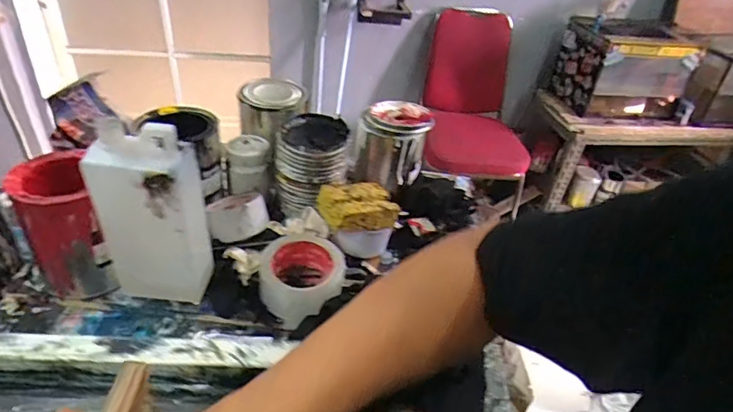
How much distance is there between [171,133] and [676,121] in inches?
85.11

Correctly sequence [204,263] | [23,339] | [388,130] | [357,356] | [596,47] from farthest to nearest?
[596,47] > [388,130] > [204,263] > [23,339] > [357,356]

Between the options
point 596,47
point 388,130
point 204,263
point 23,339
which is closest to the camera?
point 23,339

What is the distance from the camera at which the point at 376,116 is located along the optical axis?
740 mm

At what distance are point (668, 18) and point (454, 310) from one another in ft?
7.30

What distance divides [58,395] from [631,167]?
233.6cm

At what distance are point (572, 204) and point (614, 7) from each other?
85.1cm

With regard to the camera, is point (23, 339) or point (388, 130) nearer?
point (23, 339)

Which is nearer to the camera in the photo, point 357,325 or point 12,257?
point 357,325

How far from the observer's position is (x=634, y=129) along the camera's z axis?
200.8cm

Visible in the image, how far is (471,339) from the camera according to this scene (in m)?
0.36

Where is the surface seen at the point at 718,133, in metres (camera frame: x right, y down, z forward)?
(1.556, -0.319, 2.096)

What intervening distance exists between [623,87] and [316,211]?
6.206 feet

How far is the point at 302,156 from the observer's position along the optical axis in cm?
66.4

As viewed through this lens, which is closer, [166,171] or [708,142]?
[166,171]

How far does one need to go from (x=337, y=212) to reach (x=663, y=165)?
2148mm

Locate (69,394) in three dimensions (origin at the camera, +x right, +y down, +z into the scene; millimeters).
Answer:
(-279, 177, 446)

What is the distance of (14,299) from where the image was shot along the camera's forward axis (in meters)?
0.57

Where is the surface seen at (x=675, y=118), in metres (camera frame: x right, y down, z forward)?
(1.297, -0.365, 1.990)

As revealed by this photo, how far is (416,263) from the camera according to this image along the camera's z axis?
0.39 meters

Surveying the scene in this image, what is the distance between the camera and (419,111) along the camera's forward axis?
0.72 metres

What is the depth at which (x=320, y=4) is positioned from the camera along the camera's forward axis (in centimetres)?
180.3

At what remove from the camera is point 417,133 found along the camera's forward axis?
2.387ft
